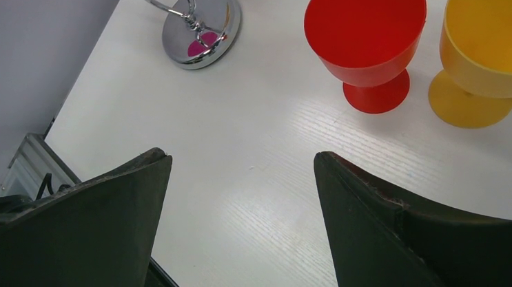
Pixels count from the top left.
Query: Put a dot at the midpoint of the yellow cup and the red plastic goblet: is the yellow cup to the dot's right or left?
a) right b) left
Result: a
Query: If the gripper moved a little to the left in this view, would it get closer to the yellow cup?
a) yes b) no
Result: b
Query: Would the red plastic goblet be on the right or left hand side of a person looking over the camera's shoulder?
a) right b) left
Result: a
